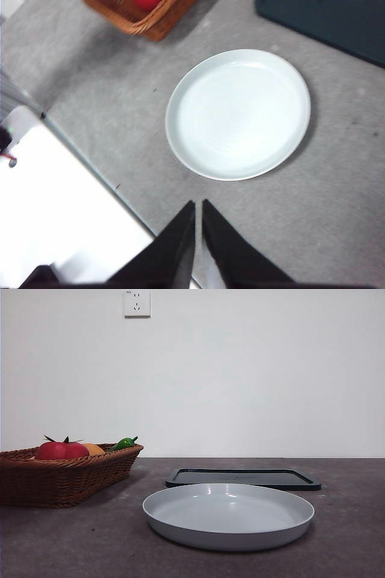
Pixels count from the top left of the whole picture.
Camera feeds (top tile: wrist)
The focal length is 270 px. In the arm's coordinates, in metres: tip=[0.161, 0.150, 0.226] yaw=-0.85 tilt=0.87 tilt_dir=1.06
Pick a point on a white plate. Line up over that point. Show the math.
White plate: pixel (238, 112)
Going straight down, the gripper lands at: (264, 246)
Gap right in the image ≈ -0.016 m
Gap up in the image ≈ 0.164 m
Image right, in the arm's axes = (cos(yaw), sin(yaw)) = (cos(-0.85), sin(-0.85)) = (0.660, -0.751)
Image up, in the arm's axes = (-sin(yaw), cos(yaw)) = (0.751, 0.660)
Move = gap right × image right + gap up × image up = -0.016 × (0.660, -0.751) + 0.164 × (0.751, 0.660) = (0.113, 0.120) m
Goal = tip + move = (0.161, 0.150) + (0.113, 0.120) = (0.274, 0.270) m
Distance to move = √(0.113² + 0.120²) = 0.165 m
Lined up before moving (within 0.02 m)? 0.165 ≥ 0.02, so no
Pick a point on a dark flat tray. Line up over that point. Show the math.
Dark flat tray: pixel (325, 27)
Going straight down, the gripper lands at: (264, 246)
Gap right in the image ≈ 0.107 m
Gap up in the image ≈ 0.266 m
Image right, in the arm's axes = (cos(yaw), sin(yaw)) = (cos(-0.85), sin(-0.85)) = (0.660, -0.751)
Image up, in the arm's axes = (-sin(yaw), cos(yaw)) = (0.751, 0.660)
Move = gap right × image right + gap up × image up = 0.107 × (0.660, -0.751) + 0.266 × (0.751, 0.660) = (0.270, 0.095) m
Goal = tip + move = (0.161, 0.150) + (0.270, 0.095) = (0.431, 0.245) m
Distance to move = √(0.270² + 0.095²) = 0.286 m
Lined up before moving (within 0.02 m)? 0.286 ≥ 0.02, so no
